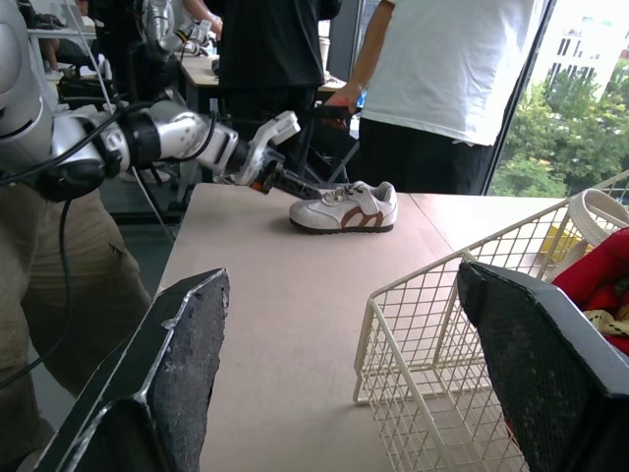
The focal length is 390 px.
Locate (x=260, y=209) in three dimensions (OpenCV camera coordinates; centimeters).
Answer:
(-8.5, -4.4, 60.0)

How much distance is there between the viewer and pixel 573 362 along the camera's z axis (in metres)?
0.06

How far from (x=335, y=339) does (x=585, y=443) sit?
31.6cm

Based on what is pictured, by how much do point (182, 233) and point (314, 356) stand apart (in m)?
0.28

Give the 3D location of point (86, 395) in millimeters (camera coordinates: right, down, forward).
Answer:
(-35, 24, 59)

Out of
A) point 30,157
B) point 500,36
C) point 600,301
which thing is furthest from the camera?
point 500,36

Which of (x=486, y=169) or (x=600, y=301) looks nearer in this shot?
(x=600, y=301)

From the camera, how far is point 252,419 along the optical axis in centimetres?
29.0

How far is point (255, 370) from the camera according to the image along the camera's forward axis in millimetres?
331

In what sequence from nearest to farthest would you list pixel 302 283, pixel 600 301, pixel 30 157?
pixel 600 301 → pixel 30 157 → pixel 302 283

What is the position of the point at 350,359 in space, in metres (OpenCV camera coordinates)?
(0.031, 0.110, 0.348)

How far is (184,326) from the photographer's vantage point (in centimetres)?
7.2

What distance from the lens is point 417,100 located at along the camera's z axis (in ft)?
2.89

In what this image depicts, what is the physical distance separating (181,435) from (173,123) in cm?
43.4

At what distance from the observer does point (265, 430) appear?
11.13 inches

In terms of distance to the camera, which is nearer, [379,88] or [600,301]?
[600,301]

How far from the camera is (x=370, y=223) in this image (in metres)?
0.55

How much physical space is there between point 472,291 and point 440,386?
254 millimetres

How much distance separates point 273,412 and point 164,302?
0.25 meters

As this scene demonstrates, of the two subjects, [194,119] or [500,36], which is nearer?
[194,119]

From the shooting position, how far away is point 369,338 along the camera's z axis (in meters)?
0.27

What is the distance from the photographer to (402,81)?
35.13 inches
